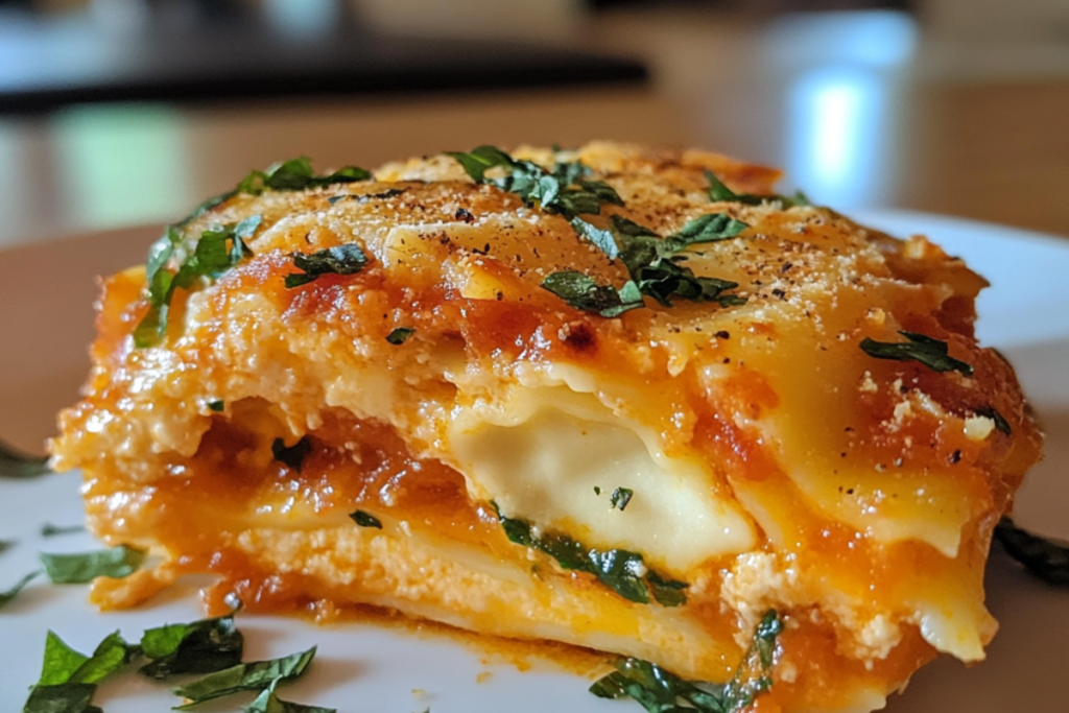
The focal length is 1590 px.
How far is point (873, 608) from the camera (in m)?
0.146
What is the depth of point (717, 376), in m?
0.149
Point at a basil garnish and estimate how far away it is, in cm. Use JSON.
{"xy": [597, 565], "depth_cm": 16.1}
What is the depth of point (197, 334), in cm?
16.9
